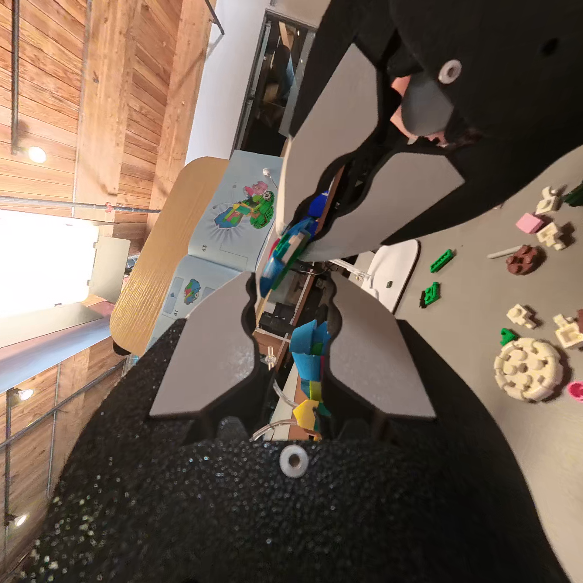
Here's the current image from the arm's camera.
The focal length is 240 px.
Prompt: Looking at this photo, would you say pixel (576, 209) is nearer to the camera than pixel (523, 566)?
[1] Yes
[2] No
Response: 2

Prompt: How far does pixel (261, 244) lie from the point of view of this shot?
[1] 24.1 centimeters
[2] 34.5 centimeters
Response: 2

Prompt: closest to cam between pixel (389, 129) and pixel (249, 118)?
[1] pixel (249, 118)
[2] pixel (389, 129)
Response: 2

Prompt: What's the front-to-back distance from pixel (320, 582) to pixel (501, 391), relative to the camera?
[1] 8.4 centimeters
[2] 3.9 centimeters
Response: 1

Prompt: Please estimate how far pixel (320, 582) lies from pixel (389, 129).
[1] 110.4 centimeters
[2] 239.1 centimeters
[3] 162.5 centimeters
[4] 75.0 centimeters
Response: 3

